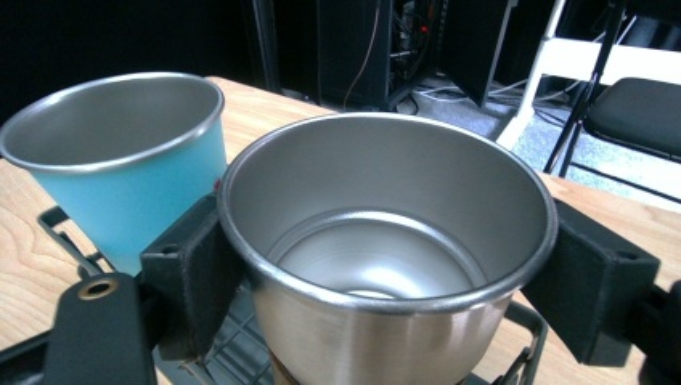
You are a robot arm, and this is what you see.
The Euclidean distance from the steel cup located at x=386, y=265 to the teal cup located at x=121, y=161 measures 10.1 cm.
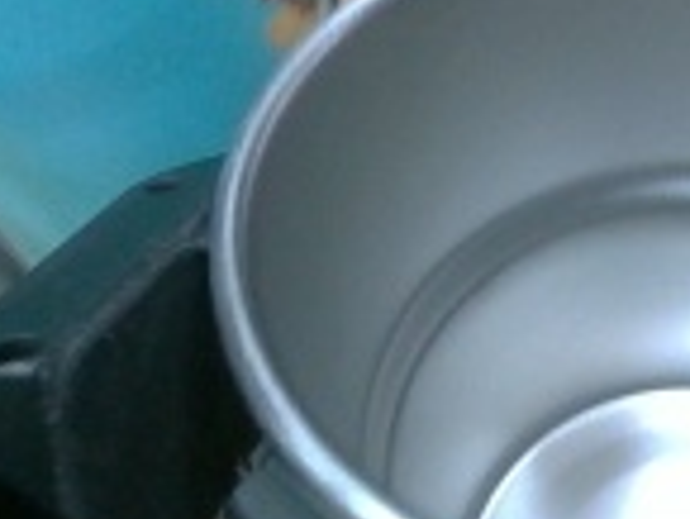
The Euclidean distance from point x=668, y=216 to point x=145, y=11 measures 7.0 cm.
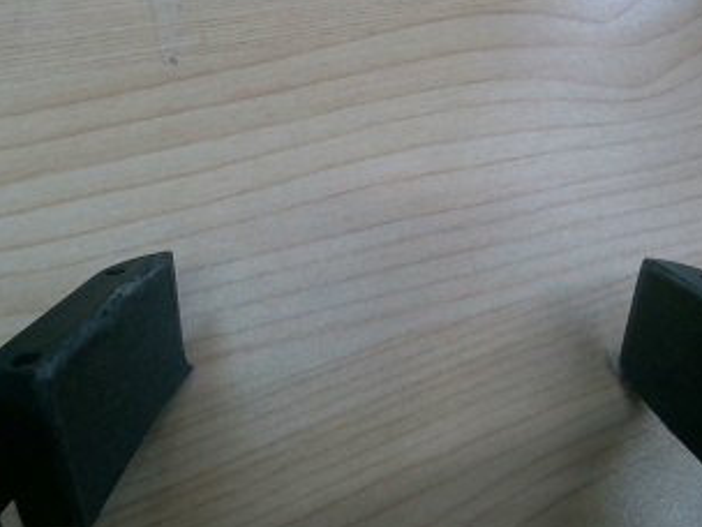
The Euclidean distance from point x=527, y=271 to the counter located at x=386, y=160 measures 4.1 cm.
